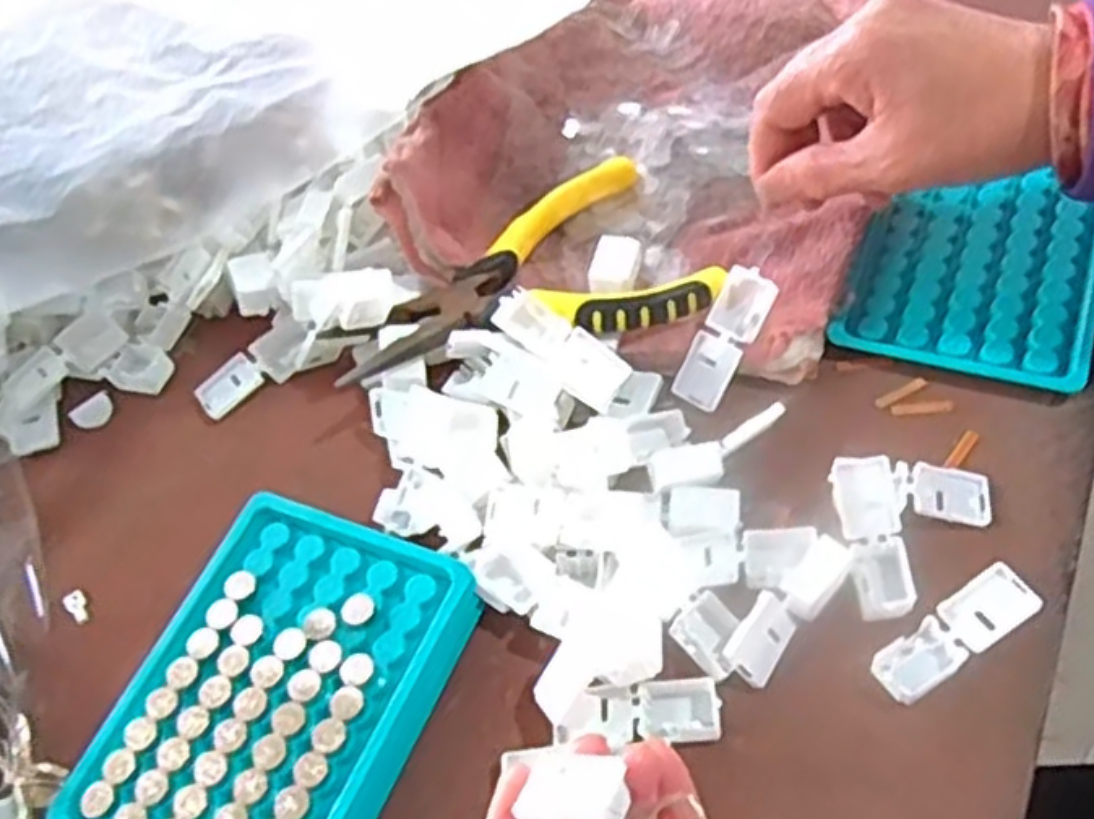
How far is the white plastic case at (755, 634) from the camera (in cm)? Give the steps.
Edge pixels: (785, 603), (737, 675)
Physical size across the line of sight: about 2.9 cm
Size in the image = sqrt((785 - 737)^2 + (675 - 603)^2) = 87 px
Focal length: about 1010 px
Depth = focal length * physical size / size in the image = 1010 * 2.9 / 87 = 33.7 cm
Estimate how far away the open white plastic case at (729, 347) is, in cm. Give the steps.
Edge pixels: (759, 271), (688, 404)
Physical size across the line of sight: about 6.1 cm
Size in the image = sqrt((759 - 688)^2 + (404 - 271)^2) = 151 px
Depth = focal length * physical size / size in the image = 1010 * 6.1 / 151 = 40.8 cm
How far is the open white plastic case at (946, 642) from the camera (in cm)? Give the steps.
Edge pixels: (882, 686), (1025, 582)
Physical size across the line of sight: about 5.8 cm
Size in the image = sqrt((1025 - 882)^2 + (686 - 582)^2) = 177 px
Depth = focal length * physical size / size in the image = 1010 * 5.8 / 177 = 33.1 cm
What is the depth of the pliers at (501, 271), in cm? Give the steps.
Edge pixels: (341, 376), (712, 304)
Physical size across the line of sight: about 15.5 cm
Size in the image = sqrt((712 - 341)^2 + (376 - 304)^2) = 378 px
Depth = focal length * physical size / size in the image = 1010 * 15.5 / 378 = 41.4 cm
